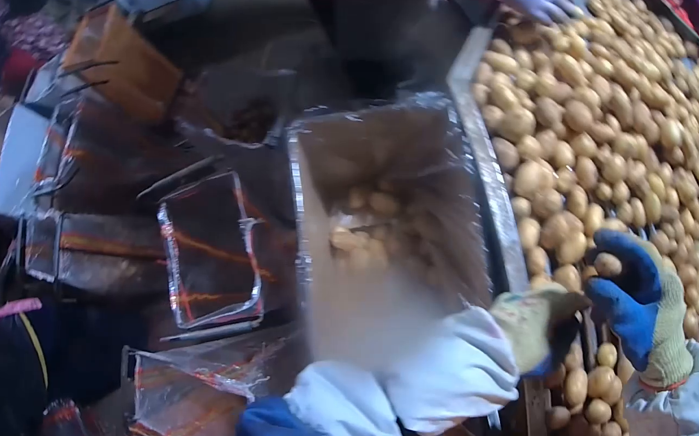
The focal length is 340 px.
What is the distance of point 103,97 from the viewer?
0.83 metres

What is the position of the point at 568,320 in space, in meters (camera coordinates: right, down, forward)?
(0.225, 0.102, 0.279)

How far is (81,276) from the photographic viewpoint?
0.70 meters

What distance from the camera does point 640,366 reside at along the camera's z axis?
0.18 metres

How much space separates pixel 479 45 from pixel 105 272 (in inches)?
45.22

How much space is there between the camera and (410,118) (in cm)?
47.6

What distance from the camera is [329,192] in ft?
2.11

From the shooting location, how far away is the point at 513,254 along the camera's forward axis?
378 mm

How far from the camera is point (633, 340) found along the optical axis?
189 millimetres

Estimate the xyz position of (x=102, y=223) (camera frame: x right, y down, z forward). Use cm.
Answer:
(-77.9, 0.3, 85.1)

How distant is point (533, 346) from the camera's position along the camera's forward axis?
27.5 centimetres

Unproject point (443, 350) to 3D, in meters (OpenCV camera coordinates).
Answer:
(0.087, 0.122, 0.283)

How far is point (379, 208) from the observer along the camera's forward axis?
695 mm

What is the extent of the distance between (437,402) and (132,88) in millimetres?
1193

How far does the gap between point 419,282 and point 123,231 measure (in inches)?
36.57
